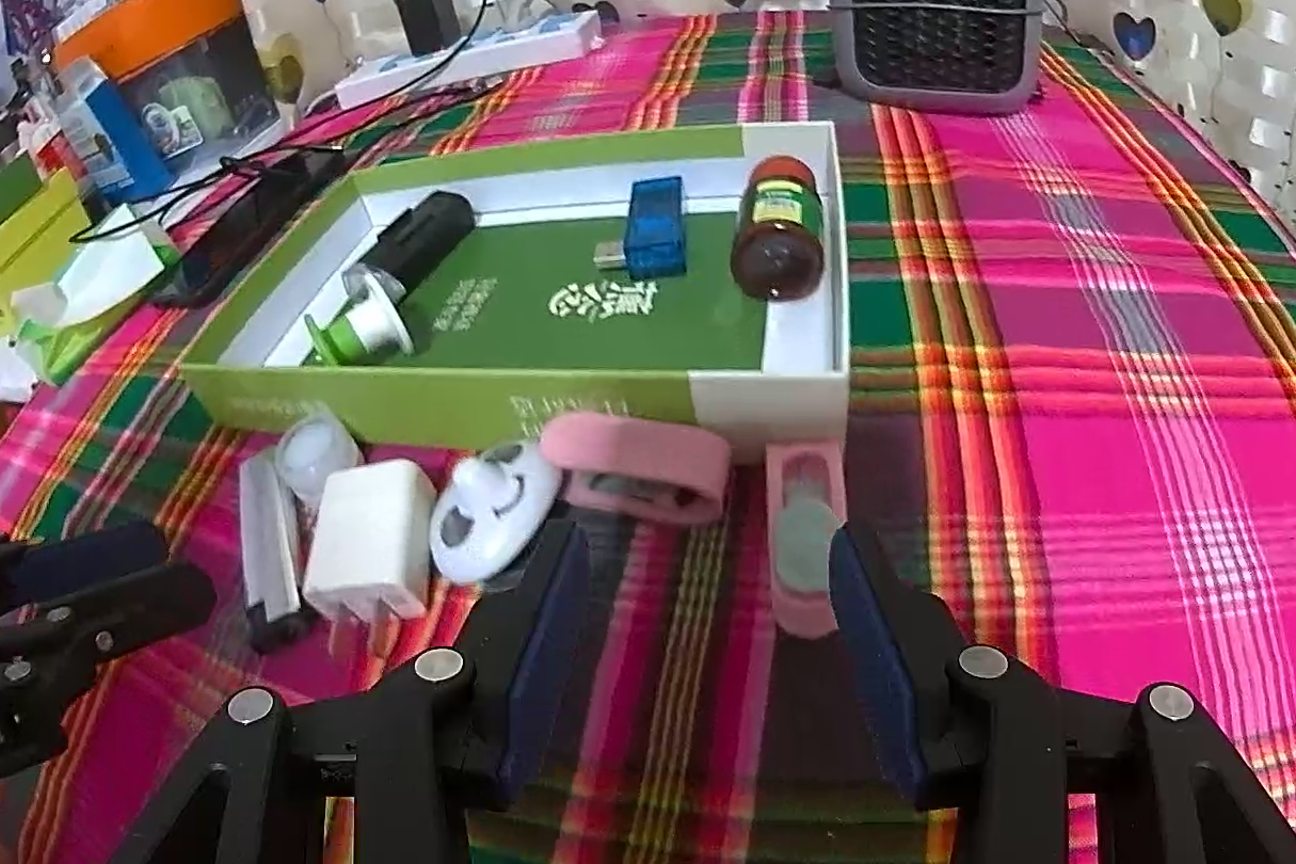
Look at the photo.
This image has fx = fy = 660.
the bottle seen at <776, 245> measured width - 0.03 m
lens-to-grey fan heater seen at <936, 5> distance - 0.28 m
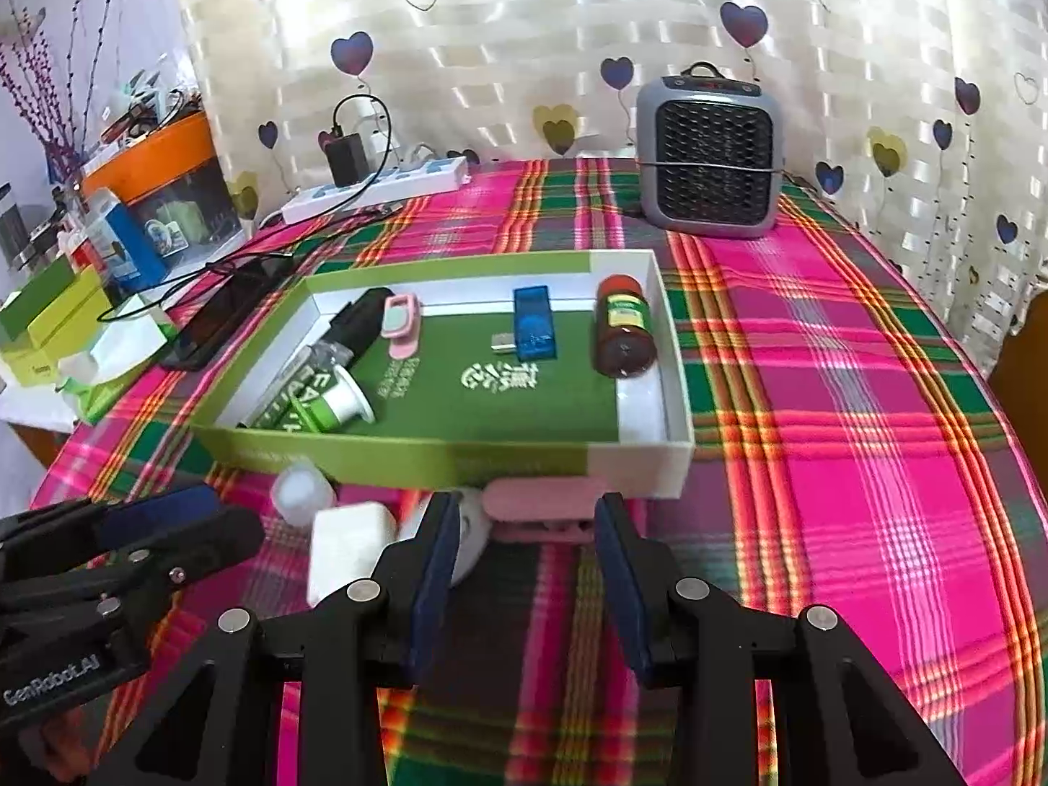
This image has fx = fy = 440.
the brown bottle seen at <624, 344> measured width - 0.03 m
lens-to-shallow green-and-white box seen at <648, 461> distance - 0.15 m
